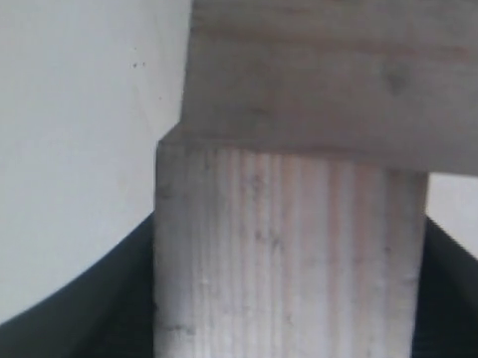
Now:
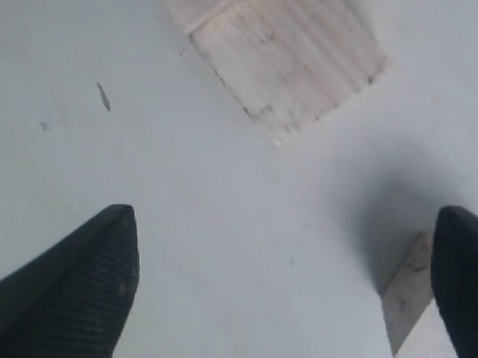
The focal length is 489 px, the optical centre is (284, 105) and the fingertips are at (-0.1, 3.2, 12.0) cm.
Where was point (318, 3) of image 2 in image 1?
[379, 248]
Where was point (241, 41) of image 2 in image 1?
[228, 207]
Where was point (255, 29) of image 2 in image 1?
[263, 210]
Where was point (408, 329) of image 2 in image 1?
out of view
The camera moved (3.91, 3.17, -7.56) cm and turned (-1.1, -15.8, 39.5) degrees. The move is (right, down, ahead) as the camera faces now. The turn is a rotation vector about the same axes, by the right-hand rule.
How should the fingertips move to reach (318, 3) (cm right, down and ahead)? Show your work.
Same point in image 1: (379, 248)
Lens distortion: small
Corrected for the turn = (379, 248) rotated by (1.1, 15.8, -39.5) degrees = (598, 103)
Disparity in x = 598 − 318 = 280 px
Pixels from centre = 598 − 284 = 314 px
Depth = (focal length × move right − pixels from centre × move ahead) / disparity = (489 × 3.91 − 314 × (-7.56)) / 280 = (1911.99 − (-2373.84)) / 280 = 4285.83 / 280 = 15.3 cm
Right of the camera = (x − centre x) × depth / focal length = (318 − 284) × 15.3 / 489 = 1.1 cm
Down from the camera = (y − centre y) × depth / focal length = (3 − 105) × 15.3 / 489 = -3.2 cm
From the fingertips = (right, down, depth) − fingertips = (1.1, -3.2, 15.3) − (-0.1, 3.2, 12.0) = (1.2, -6.4, 3.3) cm
Between the fingers? no
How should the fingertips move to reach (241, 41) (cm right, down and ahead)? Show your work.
Same point in image 1: (228, 207)
Lens distortion: small
Corrected for the turn = (228, 207) rotated by (1.1, 15.8, -39.5) degrees = (430, 167)
Disparity in x = 430 − 241 = 189 px
Pixels from centre = 430 − 284 = 146 px
Depth = (focal length × move right − pixels from centre × move ahead) / disparity = (489 × 3.91 − 146 × (-7.56)) / 189 = (1911.99 − (-1103.76)) / 189 = 3015.75 / 189 = 16.0 cm
Right of the camera = (x − centre x) × depth / focal length = (241 − 284) × 16.0 / 489 = -1.4 cm
Down from the camera = (y − centre y) × depth / focal length = (41 − 105) × 16.0 / 489 = -2.1 cm
From the fingertips = (right, down, depth) − fingertips = (-1.4, -2.1, 16.0) − (-0.1, 3.2, 12.0) = (-1.3, -5.3, 4.0) cm
Between the fingers? no
